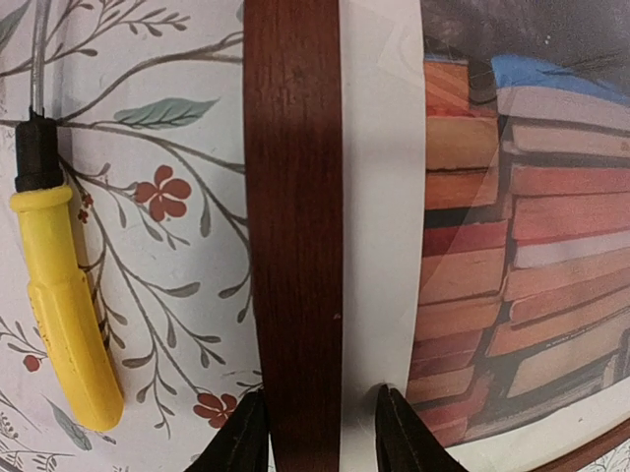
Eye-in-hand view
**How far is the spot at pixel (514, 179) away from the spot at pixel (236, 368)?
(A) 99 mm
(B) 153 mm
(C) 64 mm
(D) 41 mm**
(A)

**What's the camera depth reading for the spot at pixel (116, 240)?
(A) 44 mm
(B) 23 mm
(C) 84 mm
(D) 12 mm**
(C)

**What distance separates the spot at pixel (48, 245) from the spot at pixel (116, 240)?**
20 mm

